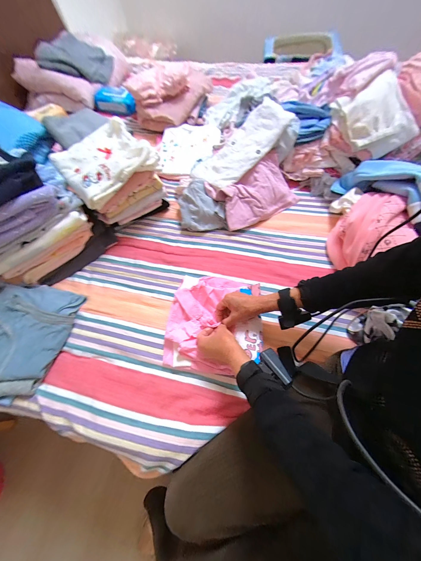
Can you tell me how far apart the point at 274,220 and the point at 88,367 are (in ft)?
2.162

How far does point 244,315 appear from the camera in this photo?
1.491ft

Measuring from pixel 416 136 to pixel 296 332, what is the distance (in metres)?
0.653

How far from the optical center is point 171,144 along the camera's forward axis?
31.41 inches

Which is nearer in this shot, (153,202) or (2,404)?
(2,404)

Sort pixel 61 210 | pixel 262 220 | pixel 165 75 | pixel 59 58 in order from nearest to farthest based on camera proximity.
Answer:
1. pixel 61 210
2. pixel 262 220
3. pixel 165 75
4. pixel 59 58

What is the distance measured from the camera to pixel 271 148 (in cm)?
64.2

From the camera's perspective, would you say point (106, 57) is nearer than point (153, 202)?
No

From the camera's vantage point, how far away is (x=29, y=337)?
1.583 feet

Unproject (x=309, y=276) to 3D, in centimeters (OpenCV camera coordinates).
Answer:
(27.3, -1.2, 55.6)

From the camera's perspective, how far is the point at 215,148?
0.762m

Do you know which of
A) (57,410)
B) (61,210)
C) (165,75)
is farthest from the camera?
(165,75)

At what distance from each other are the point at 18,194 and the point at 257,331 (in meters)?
0.627

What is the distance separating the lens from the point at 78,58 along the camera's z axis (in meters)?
0.966

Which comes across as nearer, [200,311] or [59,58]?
[200,311]

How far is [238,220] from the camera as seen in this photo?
0.625 meters

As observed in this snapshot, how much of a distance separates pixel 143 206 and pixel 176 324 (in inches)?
15.29

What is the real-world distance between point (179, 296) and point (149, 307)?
91mm

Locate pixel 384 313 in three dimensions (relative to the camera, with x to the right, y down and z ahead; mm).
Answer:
(340, 65, 392)

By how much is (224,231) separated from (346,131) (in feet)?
1.513

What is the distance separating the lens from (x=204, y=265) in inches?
23.30

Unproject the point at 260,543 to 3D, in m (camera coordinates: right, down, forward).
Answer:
(0.079, 0.418, 0.319)

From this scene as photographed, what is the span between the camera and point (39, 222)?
495 mm
